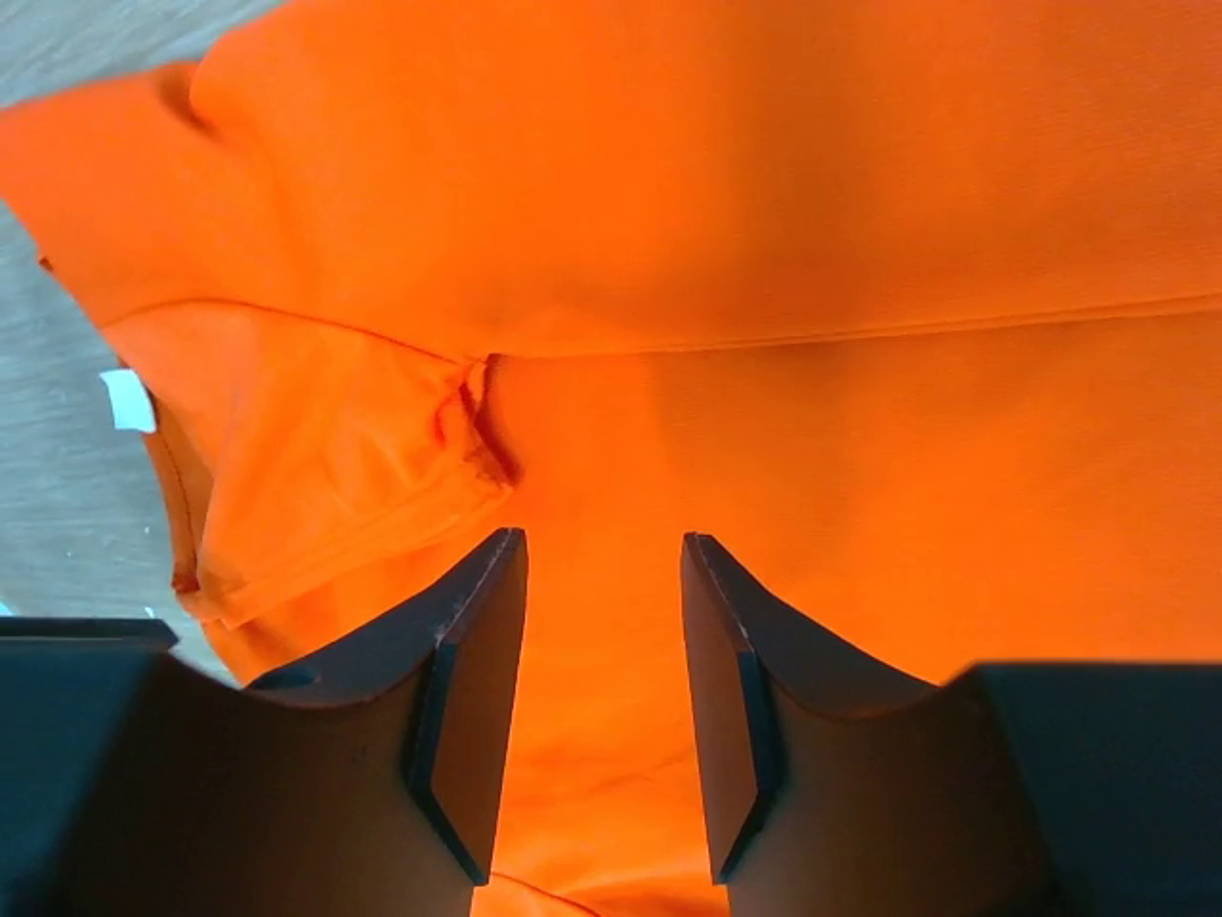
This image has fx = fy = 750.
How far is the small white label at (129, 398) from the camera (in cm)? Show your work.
Physical span ≈ 2.5 cm
Endpoints: (121, 369), (138, 430)
Span in pixels = √((138 - 121)² + (430 - 369)²) = 63 px
Distance from the camera = focal length × physical span / span in pixels = 750 × 2.5 / 63 = 29.8 cm
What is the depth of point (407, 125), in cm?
20.2
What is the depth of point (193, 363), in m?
0.272
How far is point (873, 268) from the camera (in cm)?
16.9
